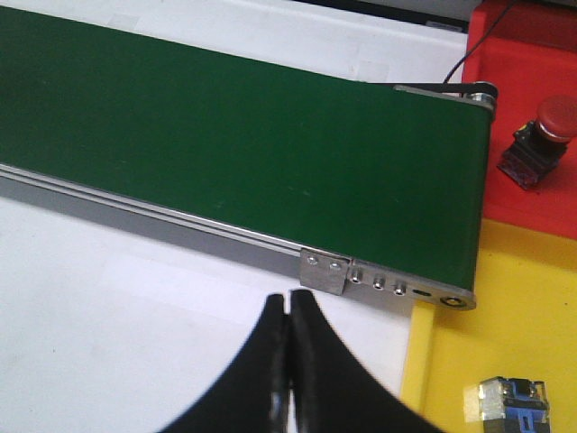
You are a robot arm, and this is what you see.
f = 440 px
| Euclidean distance the surface at (231, 133) to the surface at (157, 184) (centimetres) | 6.6 |
| estimated 3D distance, the surface at (169, 171) to the surface at (13, 119) (centimetres) | 13.8 |
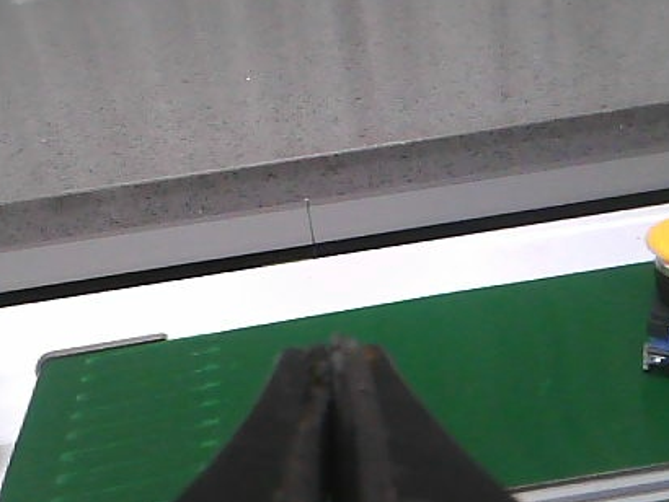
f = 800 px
| Euclidean distance the surface at (480, 54) to the surface at (276, 235) (centimetres) | 26.5 |
| estimated 3D distance, the surface at (225, 149) to the surface at (26, 4) (centimetres) | 63.5 |
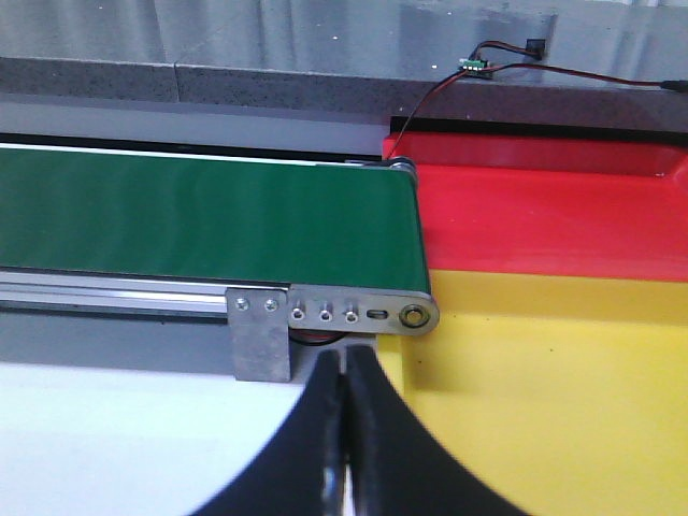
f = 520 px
| Euclidean distance the surface at (10, 170) to the surface at (124, 159) (centimetres) | 8.0 |
| estimated 3D distance, the surface at (389, 87) to the surface at (578, 309) (centimetres) | 27.7 |
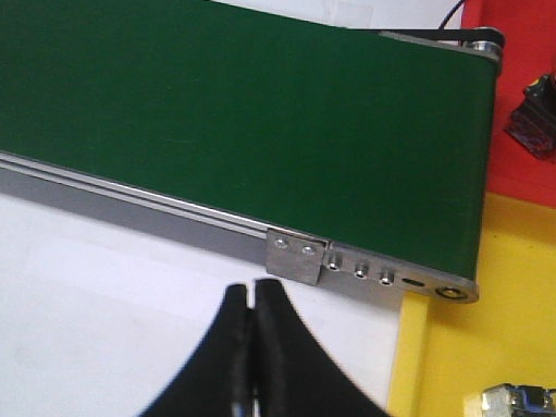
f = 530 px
| Euclidean distance the surface at (28, 170) to the surface at (504, 176) (centimetres) | 29.4 |
| estimated 3D distance, the surface at (104, 307) to the surface at (538, 115) (centimetres) | 31.1 |
